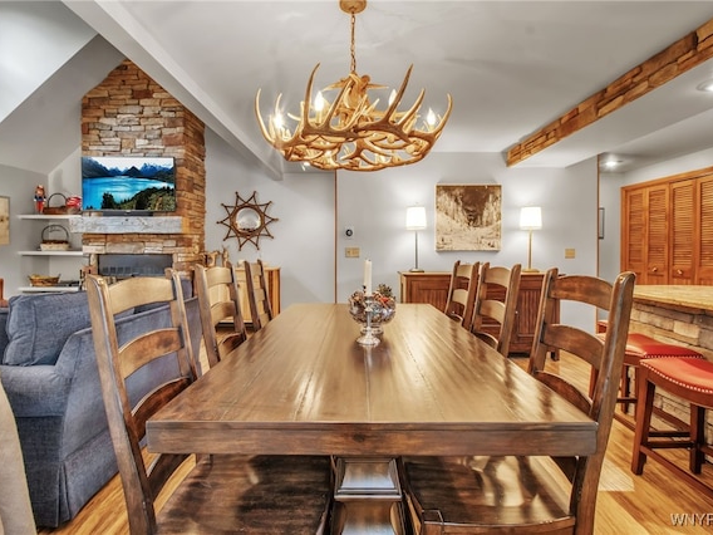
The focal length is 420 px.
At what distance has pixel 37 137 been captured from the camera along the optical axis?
5.06m

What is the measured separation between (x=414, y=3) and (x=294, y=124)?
93.5 inches

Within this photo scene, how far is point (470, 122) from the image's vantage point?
4.14 metres

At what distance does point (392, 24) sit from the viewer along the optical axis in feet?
7.80

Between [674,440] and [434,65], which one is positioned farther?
[434,65]

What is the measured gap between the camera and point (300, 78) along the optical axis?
10.1 feet

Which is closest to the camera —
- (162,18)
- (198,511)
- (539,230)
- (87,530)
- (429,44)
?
(198,511)

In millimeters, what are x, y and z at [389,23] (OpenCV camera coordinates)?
(185, -1367, 2364)

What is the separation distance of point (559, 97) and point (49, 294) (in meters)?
3.78

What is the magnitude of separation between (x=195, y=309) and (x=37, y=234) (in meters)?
4.36

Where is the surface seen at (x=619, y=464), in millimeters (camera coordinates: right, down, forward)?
(1372, 1026, 2242)

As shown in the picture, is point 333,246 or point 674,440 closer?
point 674,440

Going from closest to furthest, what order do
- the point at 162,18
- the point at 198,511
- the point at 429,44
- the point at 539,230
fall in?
1. the point at 198,511
2. the point at 162,18
3. the point at 429,44
4. the point at 539,230

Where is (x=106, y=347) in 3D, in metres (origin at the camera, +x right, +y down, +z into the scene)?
(-0.56, 0.18, 0.92)

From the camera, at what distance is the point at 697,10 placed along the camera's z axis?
7.42 ft

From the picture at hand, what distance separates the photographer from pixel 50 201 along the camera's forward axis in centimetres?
575

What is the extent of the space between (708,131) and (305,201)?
4.81 m

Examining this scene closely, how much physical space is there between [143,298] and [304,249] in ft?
17.3

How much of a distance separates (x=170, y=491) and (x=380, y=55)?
2772 millimetres

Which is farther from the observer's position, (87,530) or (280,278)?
(280,278)

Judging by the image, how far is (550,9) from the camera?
2.26 metres

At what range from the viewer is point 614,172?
6.50 meters

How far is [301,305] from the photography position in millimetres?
2678
